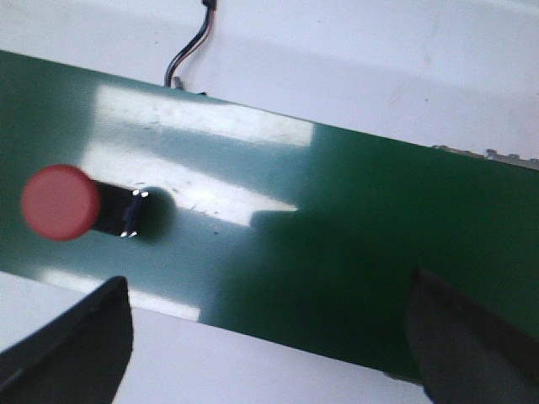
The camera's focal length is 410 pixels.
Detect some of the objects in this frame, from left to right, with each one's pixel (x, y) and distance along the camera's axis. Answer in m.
- red button: [60, 202], 0.197 m
- green board: [309, 236], 0.269 m

